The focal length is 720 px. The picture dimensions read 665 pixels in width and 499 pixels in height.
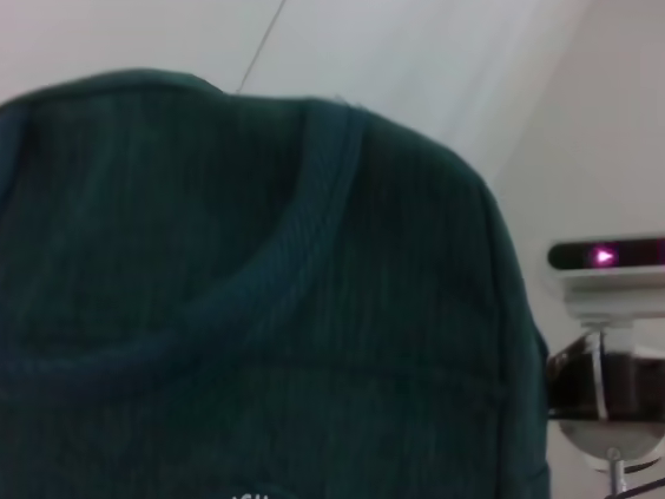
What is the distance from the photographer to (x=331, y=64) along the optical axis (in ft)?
2.746

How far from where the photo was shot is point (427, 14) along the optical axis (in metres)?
0.993

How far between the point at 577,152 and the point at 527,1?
514mm

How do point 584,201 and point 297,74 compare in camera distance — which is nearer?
point 297,74

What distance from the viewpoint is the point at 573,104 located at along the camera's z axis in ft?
5.708

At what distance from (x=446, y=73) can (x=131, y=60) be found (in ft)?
2.239

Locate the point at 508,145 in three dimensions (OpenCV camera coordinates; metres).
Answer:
(0.408, -0.241, 1.692)

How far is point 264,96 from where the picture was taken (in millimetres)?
761

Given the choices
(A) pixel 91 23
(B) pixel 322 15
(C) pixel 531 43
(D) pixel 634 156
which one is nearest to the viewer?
(A) pixel 91 23

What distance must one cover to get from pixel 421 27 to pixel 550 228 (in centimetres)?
87.1

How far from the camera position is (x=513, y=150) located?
175.9cm

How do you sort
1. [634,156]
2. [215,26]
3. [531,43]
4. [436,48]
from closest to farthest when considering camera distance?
[215,26] → [436,48] → [531,43] → [634,156]

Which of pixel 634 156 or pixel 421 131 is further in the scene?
pixel 634 156

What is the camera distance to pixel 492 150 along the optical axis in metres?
1.589

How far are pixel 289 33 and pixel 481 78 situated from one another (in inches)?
25.48

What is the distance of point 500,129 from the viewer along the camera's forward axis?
1.565 m

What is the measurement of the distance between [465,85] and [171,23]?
29.58 inches

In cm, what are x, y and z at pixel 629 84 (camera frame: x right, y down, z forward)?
(68.7, -38.3, 171.3)

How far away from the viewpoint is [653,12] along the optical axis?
1717 millimetres

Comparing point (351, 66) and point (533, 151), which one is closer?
point (351, 66)

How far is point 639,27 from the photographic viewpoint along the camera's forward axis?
1.721 metres

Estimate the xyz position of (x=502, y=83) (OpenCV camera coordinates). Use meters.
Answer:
(0.332, -0.325, 1.431)

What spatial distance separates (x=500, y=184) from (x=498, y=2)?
631 mm
